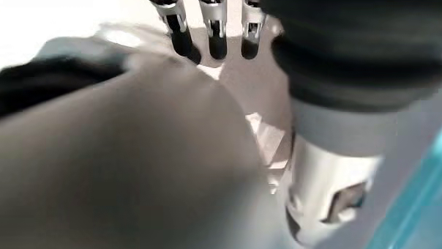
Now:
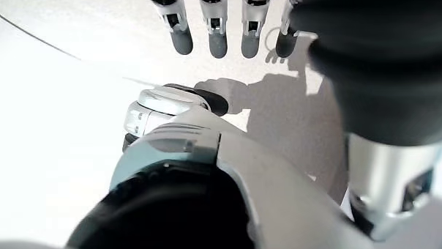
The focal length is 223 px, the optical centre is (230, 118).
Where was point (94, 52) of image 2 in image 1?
out of view
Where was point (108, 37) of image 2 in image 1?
out of view
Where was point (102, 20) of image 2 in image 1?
out of view
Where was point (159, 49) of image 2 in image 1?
out of view
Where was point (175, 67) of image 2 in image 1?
[139, 2]
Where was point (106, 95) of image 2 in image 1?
[61, 28]
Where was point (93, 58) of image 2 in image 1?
out of view
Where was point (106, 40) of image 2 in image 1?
out of view
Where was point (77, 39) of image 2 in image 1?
out of view
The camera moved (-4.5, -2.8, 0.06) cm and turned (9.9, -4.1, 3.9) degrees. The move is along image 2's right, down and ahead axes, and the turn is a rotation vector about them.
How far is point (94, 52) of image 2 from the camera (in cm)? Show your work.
Match in image 1: out of view, so can't triangulate
Depth ~ 56.1 cm
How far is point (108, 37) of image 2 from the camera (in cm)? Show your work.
Match in image 1: out of view, so can't triangulate
Depth ~ 55.9 cm
